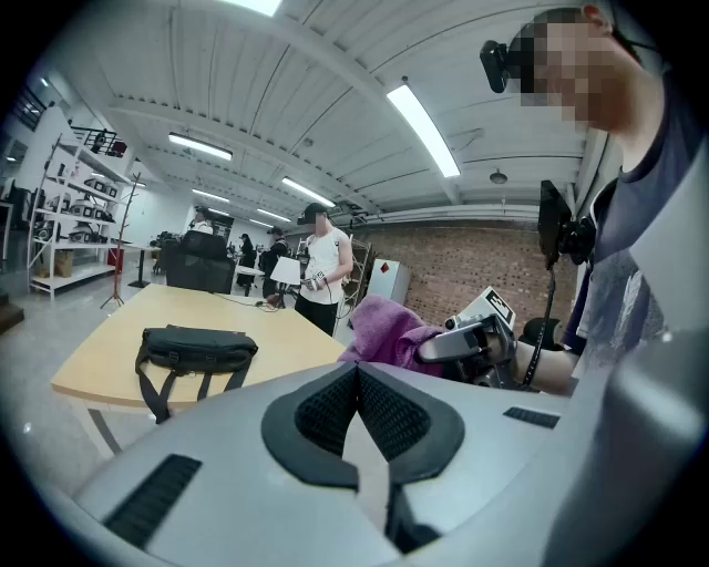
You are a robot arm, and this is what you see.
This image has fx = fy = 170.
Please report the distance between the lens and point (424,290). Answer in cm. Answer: 293 cm
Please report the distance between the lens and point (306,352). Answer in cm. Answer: 65 cm
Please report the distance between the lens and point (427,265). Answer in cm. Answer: 298 cm
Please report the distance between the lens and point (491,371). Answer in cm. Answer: 16 cm
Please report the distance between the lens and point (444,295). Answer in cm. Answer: 266 cm
